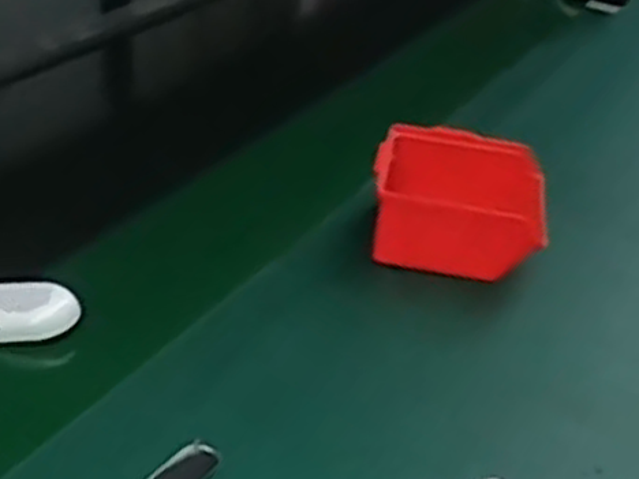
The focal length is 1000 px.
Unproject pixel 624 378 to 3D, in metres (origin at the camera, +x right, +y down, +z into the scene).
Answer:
(0.208, 0.095, 0.666)

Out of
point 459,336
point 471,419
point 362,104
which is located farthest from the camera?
point 362,104

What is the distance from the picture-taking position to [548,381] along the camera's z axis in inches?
25.60

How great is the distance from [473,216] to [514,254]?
41 mm

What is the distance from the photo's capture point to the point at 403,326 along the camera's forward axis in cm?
67.9

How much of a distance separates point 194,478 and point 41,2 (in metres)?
1.490

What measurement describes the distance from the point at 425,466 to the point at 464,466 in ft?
0.078

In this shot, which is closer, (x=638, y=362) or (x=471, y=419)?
(x=471, y=419)

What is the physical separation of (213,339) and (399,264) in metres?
0.175

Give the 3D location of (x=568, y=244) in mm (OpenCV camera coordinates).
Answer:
(209, 5, 826)

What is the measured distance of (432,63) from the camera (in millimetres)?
1418

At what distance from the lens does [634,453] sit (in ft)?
1.980

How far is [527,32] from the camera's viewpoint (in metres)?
1.325

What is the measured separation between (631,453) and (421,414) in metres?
0.133

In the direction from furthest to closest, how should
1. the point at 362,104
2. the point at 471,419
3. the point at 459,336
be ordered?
the point at 362,104
the point at 459,336
the point at 471,419

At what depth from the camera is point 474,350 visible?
67.3 centimetres

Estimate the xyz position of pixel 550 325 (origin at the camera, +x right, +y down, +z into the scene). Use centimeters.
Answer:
(16.6, 6.2, 70.5)

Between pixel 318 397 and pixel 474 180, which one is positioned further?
pixel 474 180

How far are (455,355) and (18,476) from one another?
0.940 feet

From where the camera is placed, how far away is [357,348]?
0.646 metres

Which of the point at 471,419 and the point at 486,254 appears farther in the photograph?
the point at 486,254

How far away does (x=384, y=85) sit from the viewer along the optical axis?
1.475 metres

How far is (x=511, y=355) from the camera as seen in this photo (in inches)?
26.36
